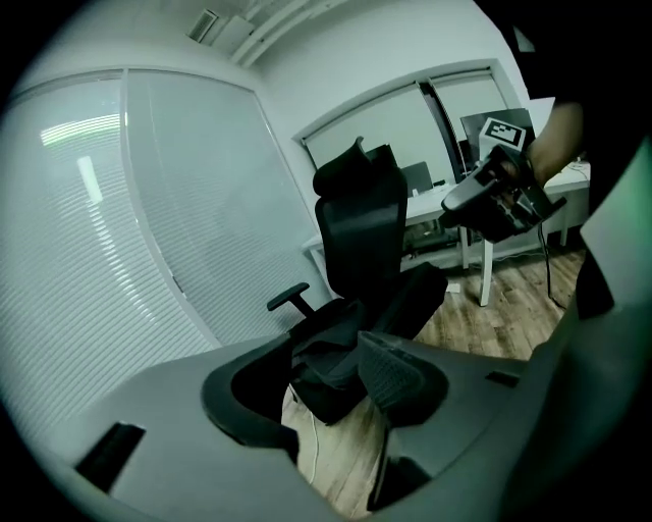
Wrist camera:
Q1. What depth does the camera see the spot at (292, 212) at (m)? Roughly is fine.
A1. 1.33 m

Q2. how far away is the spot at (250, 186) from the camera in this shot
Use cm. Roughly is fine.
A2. 98 cm

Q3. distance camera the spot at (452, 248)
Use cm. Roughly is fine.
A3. 154 cm

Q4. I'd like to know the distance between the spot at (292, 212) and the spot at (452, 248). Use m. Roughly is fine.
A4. 1.84 m

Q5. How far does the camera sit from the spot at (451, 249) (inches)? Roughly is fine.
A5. 60 in

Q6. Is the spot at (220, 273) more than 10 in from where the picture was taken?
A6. Yes

